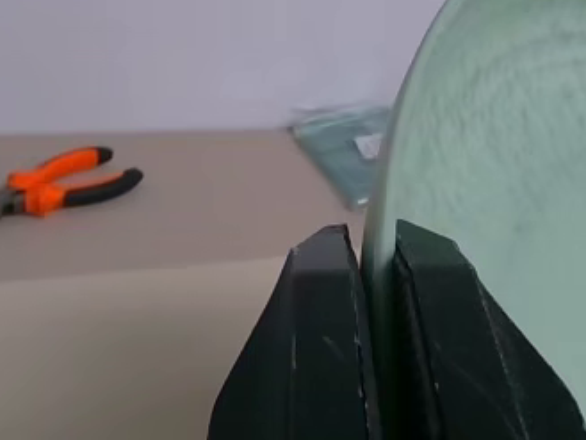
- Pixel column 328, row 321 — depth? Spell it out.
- seven centimetres
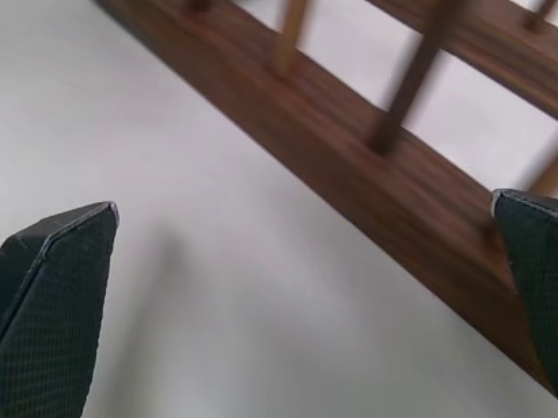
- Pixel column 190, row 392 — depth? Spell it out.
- eleven centimetres
